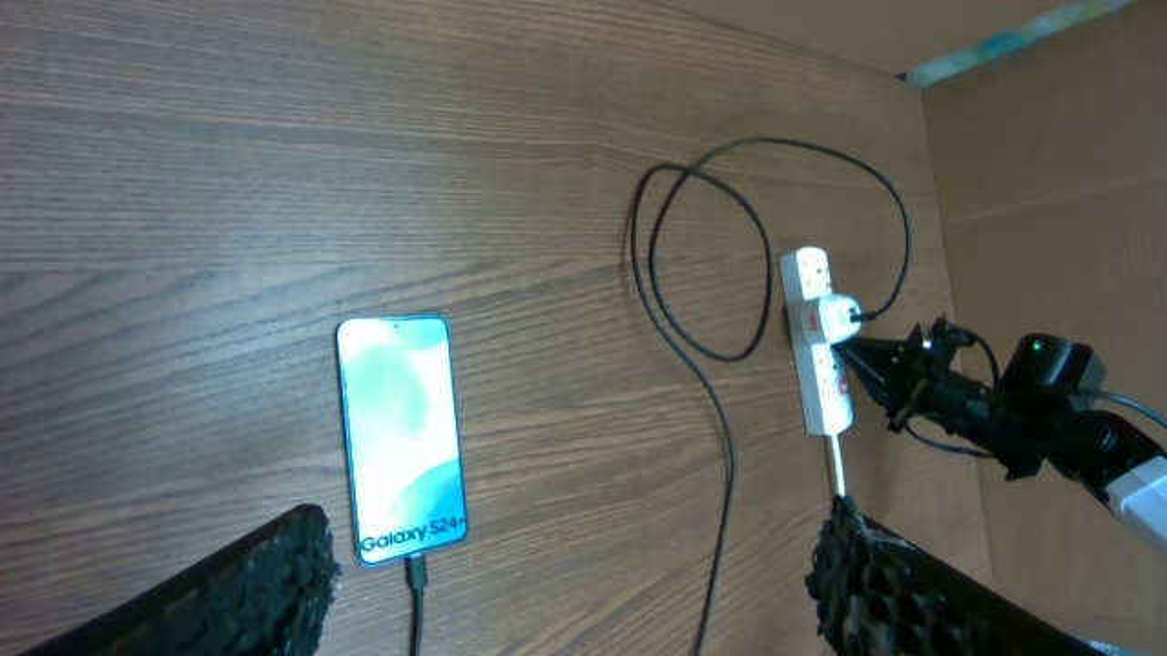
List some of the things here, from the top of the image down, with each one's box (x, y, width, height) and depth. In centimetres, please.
1. smartphone: [337, 315, 132, 250]; 39.7 cm
2. black charging cable: [405, 554, 22, 102]; 39.5 cm

